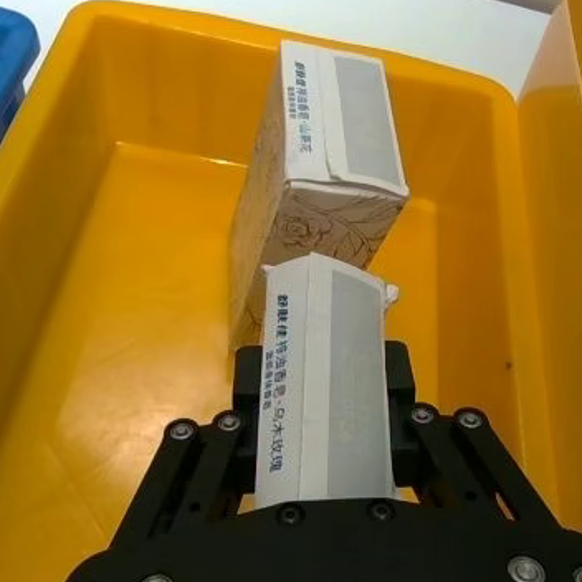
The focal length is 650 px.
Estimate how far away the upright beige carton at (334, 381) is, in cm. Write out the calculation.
Physical size ≈ 2.9 cm
Opposite edges: (260, 381), (386, 381)
Size in the image = 386 - 260 = 126 px
Depth = focal length · physical size / size in the image = 650 · 2.9 / 126 = 15.0 cm
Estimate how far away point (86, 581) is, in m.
0.107
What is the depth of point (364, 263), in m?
0.201
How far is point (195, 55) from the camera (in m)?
0.255
